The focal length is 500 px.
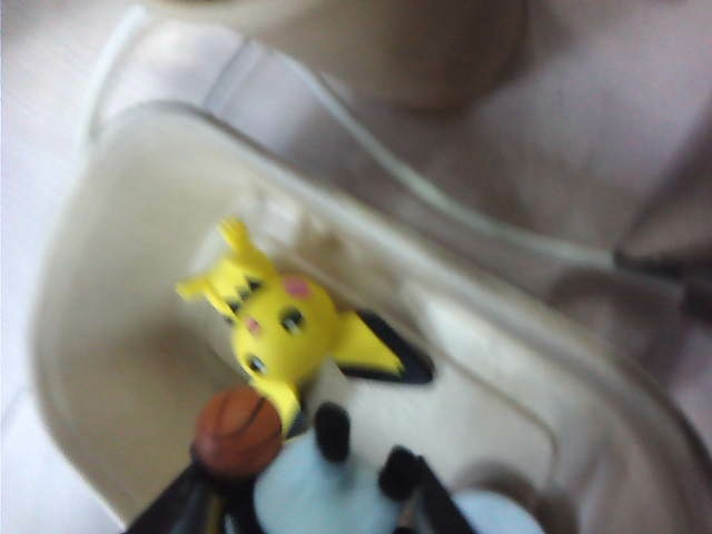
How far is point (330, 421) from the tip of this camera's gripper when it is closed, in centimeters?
1.0

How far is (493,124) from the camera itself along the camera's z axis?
0.486 ft

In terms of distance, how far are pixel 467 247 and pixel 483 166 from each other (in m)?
0.024

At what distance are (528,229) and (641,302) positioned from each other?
34 millimetres

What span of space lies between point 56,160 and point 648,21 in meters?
0.241

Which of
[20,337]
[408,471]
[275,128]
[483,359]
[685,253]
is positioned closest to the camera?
[408,471]

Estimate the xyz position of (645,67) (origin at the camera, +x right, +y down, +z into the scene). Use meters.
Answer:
(0.073, -0.051, 0.131)

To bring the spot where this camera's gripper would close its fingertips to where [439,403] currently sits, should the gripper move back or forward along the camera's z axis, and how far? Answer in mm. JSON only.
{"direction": "forward", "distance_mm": 59}

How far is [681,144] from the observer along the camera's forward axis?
12.8 centimetres

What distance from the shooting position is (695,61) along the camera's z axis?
126 mm

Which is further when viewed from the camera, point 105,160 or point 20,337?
point 20,337

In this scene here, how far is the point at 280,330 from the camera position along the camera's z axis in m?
0.150

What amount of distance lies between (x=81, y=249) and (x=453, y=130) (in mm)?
122

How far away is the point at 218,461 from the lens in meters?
0.087

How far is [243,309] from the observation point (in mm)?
156

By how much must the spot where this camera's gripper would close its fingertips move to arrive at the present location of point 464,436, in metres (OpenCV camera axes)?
(0.039, 0.014, 0.056)

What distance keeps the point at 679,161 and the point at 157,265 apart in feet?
0.519

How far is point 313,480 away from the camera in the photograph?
8.8cm

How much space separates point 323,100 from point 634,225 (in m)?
0.104

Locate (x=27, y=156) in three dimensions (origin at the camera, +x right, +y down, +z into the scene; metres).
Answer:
(-0.163, -0.053, 0.246)

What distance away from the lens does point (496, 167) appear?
0.148m

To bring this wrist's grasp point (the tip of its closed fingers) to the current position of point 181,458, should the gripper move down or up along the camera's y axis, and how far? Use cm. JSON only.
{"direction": "down", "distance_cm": 2.4}

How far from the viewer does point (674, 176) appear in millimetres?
129

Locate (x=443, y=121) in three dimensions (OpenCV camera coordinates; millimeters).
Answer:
(25, -44, 155)

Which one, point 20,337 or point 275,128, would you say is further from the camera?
point 20,337

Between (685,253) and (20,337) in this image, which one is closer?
(685,253)

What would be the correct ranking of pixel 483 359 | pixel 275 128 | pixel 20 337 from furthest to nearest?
pixel 20 337 → pixel 275 128 → pixel 483 359
